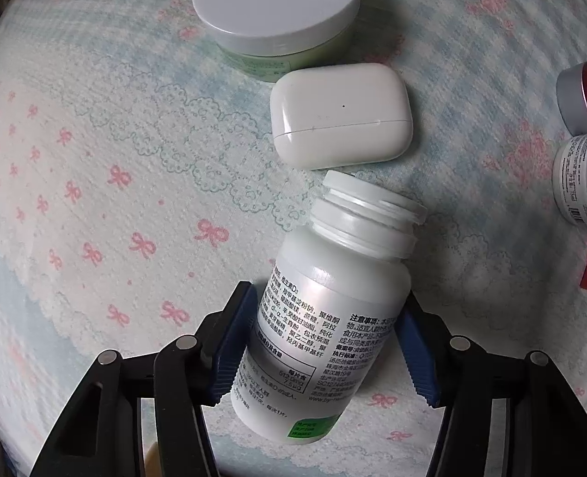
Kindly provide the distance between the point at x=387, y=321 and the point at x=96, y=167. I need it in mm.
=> ~159 mm
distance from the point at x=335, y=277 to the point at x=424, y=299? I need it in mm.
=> ~69 mm
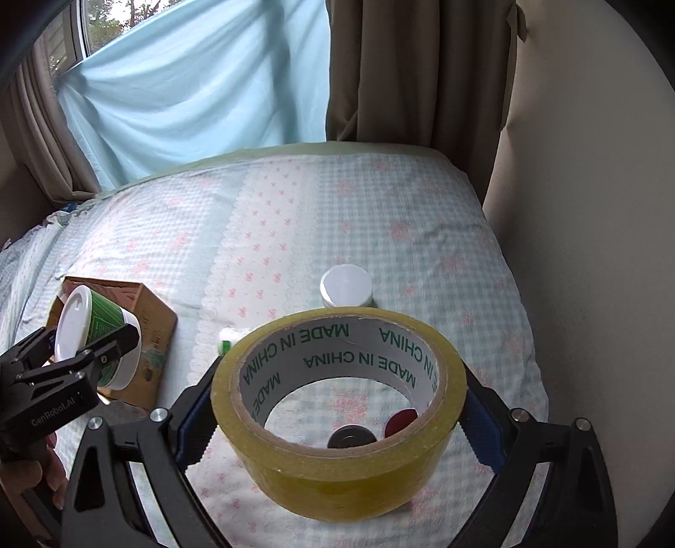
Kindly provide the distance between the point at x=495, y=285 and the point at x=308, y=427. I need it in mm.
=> ~350 mm
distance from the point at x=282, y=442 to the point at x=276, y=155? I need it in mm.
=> ~660 mm
